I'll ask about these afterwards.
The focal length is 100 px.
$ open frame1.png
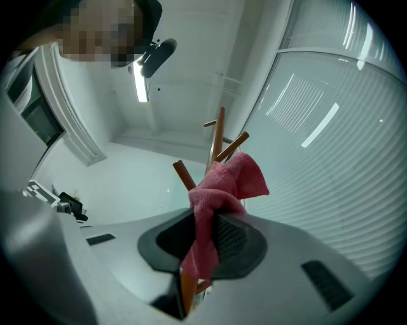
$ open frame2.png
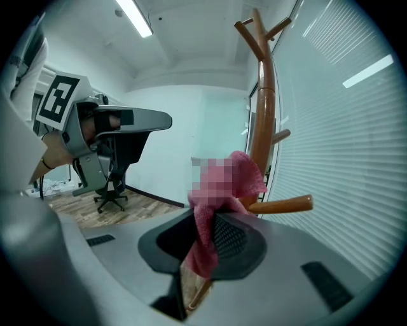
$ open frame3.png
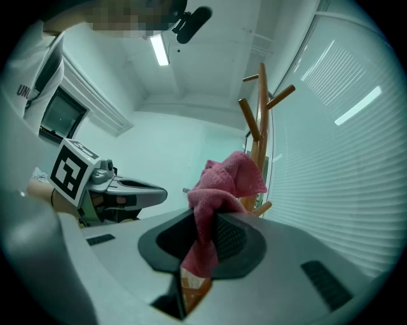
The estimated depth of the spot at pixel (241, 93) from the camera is 1594mm.
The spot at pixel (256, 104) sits 1260mm from the camera.
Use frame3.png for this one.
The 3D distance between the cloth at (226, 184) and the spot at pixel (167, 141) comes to 1857mm.
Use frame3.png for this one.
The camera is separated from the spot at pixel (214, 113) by 2027mm.
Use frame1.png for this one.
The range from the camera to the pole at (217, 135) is 282mm.
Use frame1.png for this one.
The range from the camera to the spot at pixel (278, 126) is 476mm.
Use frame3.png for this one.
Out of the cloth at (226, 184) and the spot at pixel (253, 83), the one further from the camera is the spot at pixel (253, 83).
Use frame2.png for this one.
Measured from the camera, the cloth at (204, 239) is 89mm away.
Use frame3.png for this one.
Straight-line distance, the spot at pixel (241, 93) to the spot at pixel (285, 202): 1958mm.
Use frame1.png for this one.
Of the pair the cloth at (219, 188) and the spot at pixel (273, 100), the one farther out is the spot at pixel (273, 100).
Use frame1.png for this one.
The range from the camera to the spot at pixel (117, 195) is 1220mm.
